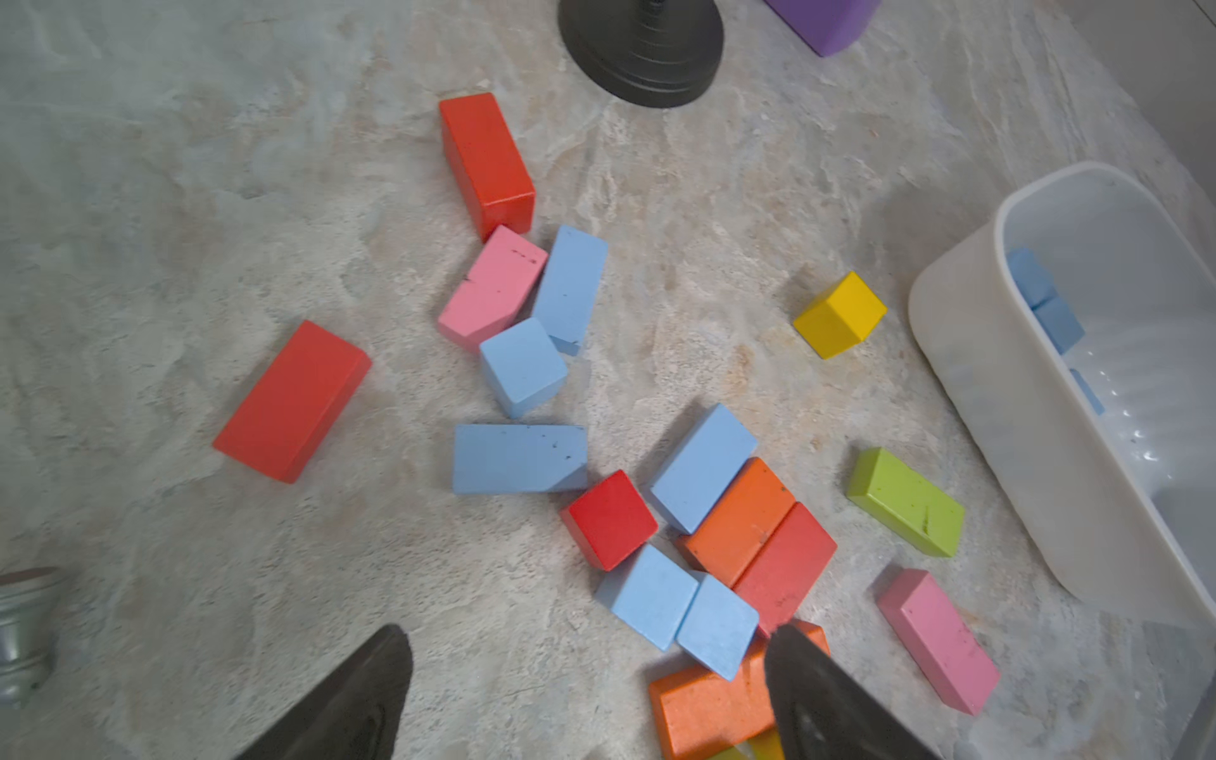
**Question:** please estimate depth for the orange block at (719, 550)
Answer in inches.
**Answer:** 7.8 in

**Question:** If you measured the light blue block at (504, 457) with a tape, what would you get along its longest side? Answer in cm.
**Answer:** 5.8 cm

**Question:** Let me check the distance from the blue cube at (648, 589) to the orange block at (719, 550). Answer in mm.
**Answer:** 45 mm

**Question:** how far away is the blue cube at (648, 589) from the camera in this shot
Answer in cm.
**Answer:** 17.2 cm

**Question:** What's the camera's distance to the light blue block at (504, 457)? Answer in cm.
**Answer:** 18.6 cm

